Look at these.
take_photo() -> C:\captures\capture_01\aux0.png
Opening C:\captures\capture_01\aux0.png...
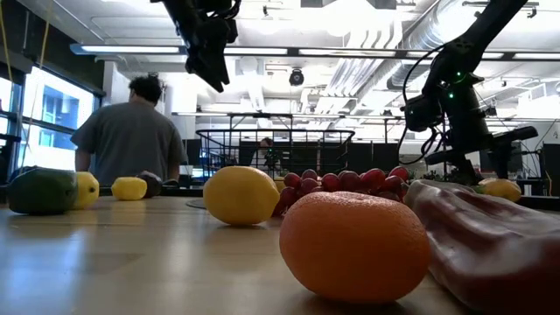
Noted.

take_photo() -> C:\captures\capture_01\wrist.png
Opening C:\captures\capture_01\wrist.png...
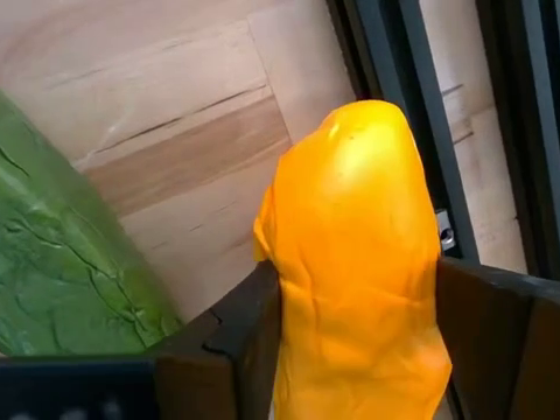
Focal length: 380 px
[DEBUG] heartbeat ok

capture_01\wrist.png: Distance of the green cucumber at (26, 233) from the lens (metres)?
0.090m
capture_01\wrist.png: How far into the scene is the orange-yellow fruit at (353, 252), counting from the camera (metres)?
0.092m
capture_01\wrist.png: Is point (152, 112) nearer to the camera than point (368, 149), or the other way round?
point (368, 149)
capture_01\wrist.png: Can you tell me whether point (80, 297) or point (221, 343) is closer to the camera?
point (221, 343)
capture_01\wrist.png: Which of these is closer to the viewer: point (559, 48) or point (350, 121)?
point (350, 121)
